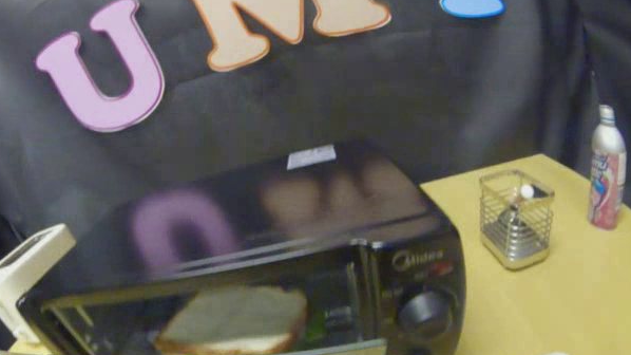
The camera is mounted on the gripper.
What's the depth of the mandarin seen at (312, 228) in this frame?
I can't spot any mandarin.

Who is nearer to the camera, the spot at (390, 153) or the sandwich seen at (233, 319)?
The sandwich seen at (233, 319)

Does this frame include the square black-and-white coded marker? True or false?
False

